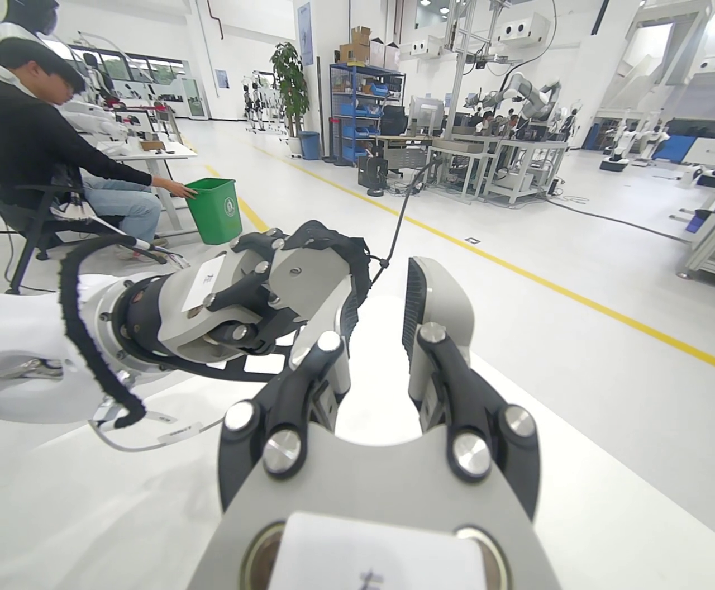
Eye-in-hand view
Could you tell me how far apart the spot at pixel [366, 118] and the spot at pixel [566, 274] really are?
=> About 420 cm
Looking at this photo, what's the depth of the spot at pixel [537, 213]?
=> About 330 cm
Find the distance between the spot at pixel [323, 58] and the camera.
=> About 419 cm
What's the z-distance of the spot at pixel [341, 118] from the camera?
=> About 459 cm
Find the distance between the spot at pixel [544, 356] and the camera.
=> About 133 cm
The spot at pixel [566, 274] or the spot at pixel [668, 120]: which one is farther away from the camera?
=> The spot at pixel [668, 120]
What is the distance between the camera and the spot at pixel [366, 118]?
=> About 454 cm
